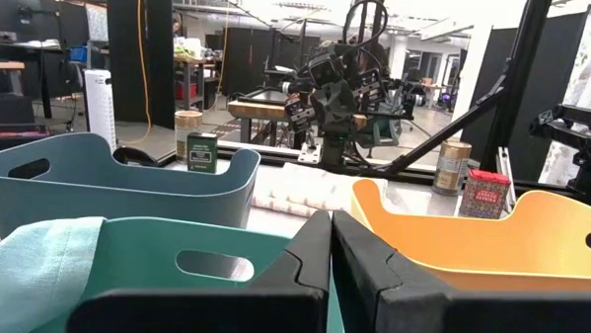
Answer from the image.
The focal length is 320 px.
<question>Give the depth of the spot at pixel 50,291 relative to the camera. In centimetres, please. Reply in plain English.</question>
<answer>18.8 centimetres or so.</answer>
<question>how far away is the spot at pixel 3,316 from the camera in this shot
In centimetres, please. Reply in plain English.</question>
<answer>17.5 centimetres, roughly.</answer>
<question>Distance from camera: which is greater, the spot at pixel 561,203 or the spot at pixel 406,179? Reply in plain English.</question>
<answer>The spot at pixel 406,179 is deeper.</answer>
